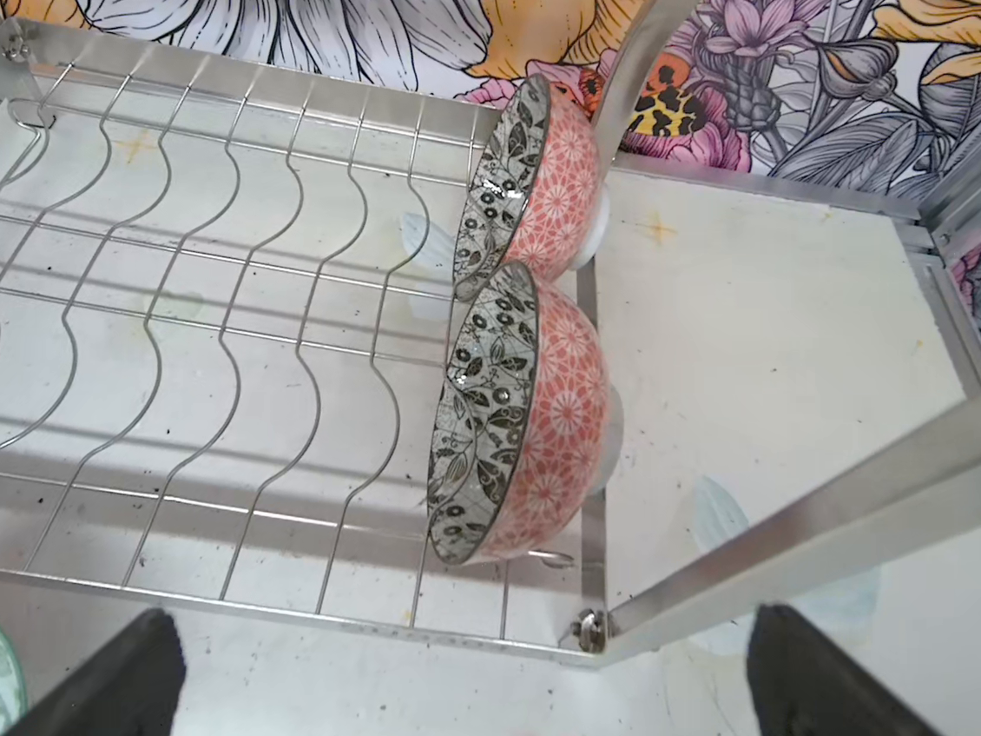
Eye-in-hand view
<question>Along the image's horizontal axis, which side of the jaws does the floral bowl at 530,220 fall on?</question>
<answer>right</answer>
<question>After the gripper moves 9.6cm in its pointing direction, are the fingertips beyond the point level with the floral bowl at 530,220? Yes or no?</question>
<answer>no</answer>
